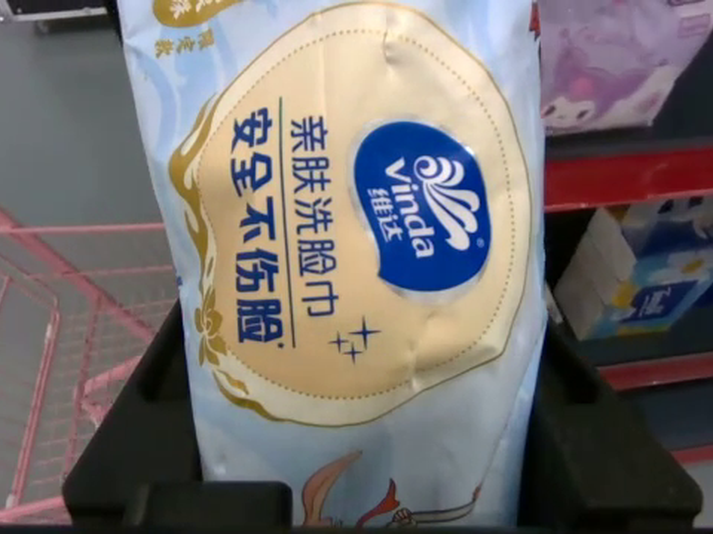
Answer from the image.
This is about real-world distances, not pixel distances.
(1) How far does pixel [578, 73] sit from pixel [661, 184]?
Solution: Approximately 12.9 centimeters.
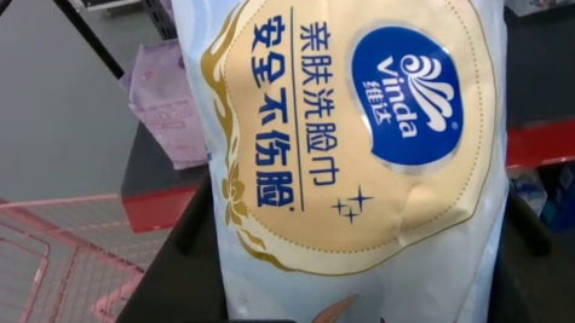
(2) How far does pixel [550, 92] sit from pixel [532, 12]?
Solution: Approximately 12.7 centimeters.
